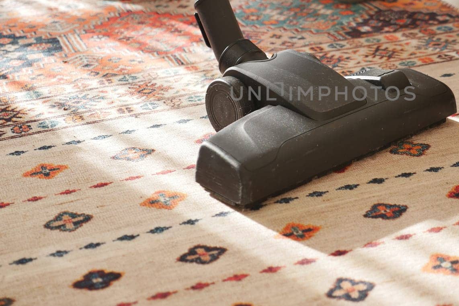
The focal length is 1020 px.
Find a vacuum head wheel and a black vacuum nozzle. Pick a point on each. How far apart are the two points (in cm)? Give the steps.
Vacuum head wheel: at (227, 101), depth: about 97.7 cm
Black vacuum nozzle: at (310, 123), depth: about 92.7 cm
Gap in the image plane: about 8.2 cm
Depth gap = 97.7 - 92.7 = 5.0 cm
Distance = sqrt(gap in the image plane^2 + depth gap^2) = sqrt(8.2^2 + 5.0^2) = 9.6 cm
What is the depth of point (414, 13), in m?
1.435
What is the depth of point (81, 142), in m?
1.038
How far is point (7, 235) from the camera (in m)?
0.884
